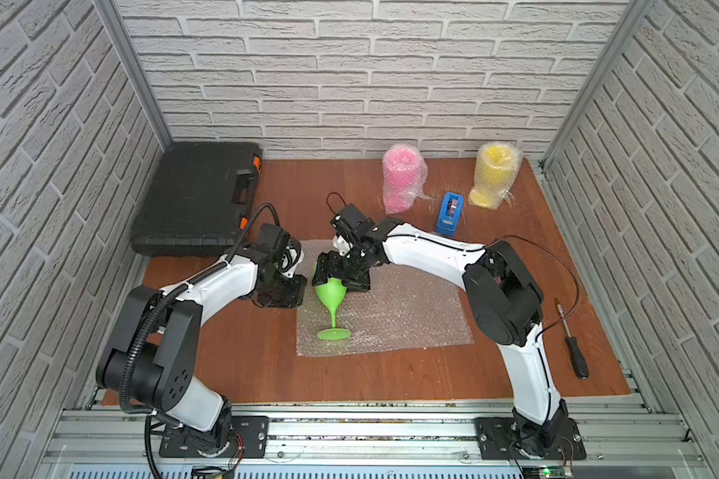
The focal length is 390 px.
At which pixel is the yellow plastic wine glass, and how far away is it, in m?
(493, 172), 0.992 m
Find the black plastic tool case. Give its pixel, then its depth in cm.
(195, 201), 103.0 cm
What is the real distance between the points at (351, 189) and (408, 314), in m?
0.406
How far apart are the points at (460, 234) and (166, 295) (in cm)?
77.9
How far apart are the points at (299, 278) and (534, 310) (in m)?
0.451
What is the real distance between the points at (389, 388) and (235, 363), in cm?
33.4
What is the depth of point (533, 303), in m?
0.573
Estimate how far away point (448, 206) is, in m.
1.065
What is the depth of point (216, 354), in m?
0.850
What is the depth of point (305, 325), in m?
0.873
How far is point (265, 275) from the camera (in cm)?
68.6
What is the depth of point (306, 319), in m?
0.890
